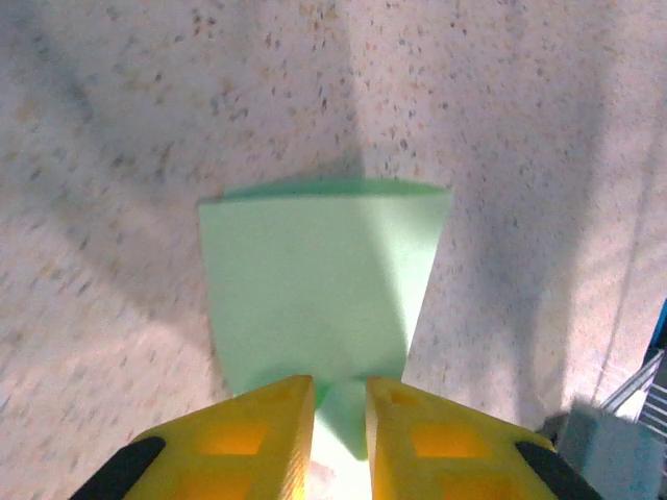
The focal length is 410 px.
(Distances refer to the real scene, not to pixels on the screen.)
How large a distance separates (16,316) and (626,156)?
1.268 feet

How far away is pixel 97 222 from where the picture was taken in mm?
116

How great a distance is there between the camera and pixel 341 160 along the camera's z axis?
0.16 m

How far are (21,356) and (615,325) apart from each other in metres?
0.51

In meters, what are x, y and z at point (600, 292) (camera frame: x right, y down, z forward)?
(0.250, 0.040, 0.375)

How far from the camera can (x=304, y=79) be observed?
13.9 cm

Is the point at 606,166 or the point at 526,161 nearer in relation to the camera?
the point at 526,161

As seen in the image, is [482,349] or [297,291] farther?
[482,349]

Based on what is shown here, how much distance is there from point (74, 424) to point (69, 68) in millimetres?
109

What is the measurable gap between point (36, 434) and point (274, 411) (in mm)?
101

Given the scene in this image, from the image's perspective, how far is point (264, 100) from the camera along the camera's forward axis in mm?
133

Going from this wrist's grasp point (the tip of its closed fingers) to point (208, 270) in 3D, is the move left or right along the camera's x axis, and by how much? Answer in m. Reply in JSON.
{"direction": "left", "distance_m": 0.045}

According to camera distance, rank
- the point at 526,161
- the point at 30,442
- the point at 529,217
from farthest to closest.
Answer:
the point at 529,217 → the point at 526,161 → the point at 30,442

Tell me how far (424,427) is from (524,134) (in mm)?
202

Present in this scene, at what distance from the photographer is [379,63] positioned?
154 millimetres

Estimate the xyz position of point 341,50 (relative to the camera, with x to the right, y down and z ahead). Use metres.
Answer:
(0.003, -0.071, 0.143)

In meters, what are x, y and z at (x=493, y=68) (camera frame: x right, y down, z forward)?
(0.076, -0.087, 0.192)

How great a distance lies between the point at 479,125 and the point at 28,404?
212mm

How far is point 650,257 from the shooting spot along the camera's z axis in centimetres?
43.1

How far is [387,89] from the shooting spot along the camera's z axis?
0.16m

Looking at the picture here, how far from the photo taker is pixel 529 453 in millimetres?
61

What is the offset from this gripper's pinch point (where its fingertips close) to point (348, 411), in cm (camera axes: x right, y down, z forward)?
(0.7, 5.0, 11.7)

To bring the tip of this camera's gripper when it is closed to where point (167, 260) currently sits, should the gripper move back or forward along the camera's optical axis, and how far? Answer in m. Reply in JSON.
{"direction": "forward", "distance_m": 0.039}

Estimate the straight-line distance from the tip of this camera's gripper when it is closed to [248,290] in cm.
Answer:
7.1

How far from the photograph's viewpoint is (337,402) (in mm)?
204

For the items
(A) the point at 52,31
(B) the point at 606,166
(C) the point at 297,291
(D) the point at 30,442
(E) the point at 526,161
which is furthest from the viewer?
(B) the point at 606,166

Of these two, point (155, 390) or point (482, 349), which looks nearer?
point (155, 390)
